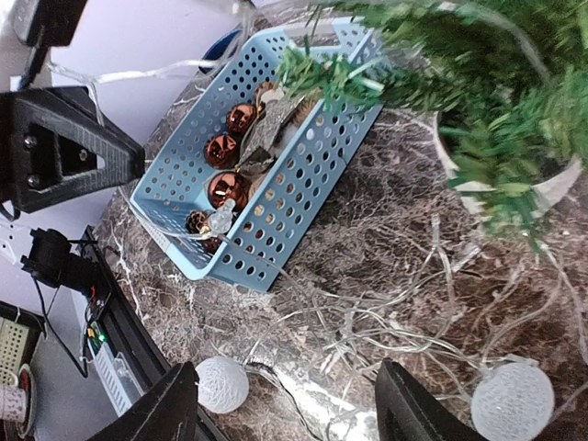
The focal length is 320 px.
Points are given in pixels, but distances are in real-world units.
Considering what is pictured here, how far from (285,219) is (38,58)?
21.7cm

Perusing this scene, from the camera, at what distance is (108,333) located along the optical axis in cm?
41.5

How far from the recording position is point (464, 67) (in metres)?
0.117

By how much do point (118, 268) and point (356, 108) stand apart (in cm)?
44.0

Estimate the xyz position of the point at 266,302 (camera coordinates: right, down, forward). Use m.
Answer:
(-0.018, 0.076, 0.286)

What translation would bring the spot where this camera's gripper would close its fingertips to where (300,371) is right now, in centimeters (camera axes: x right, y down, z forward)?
(1.2, 7.1, 14.3)

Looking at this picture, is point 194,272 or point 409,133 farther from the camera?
point 409,133

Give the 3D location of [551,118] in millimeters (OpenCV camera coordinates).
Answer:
(108, -42, 91)

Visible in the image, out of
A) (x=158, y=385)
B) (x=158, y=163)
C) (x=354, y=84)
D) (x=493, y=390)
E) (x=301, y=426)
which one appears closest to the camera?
(x=158, y=385)

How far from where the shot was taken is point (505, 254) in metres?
0.187

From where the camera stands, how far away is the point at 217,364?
24.0 cm

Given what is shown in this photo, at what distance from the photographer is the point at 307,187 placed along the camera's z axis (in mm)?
269

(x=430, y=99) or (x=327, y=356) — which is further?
(x=327, y=356)

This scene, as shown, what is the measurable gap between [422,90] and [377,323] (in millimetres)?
167

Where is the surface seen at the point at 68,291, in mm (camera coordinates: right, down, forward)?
(-483, 157, 573)

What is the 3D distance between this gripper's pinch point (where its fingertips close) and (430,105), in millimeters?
137

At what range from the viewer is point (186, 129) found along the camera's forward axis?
0.378m

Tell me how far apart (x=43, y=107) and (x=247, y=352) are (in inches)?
9.85

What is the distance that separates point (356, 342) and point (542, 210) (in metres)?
0.173

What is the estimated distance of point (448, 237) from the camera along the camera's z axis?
21.9cm

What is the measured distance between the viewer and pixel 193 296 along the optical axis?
13.58 inches

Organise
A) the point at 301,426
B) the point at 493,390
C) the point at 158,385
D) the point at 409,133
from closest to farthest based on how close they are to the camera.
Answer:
the point at 158,385 < the point at 493,390 < the point at 301,426 < the point at 409,133

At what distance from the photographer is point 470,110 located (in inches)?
5.20

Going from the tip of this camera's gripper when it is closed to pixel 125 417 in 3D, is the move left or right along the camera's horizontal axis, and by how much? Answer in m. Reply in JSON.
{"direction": "left", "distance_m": 0.039}

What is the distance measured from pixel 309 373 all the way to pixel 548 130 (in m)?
0.229

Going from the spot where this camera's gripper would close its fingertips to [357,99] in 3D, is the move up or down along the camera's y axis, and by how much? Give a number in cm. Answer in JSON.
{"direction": "up", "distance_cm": 10.1}

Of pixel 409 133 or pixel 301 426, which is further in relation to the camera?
pixel 409 133
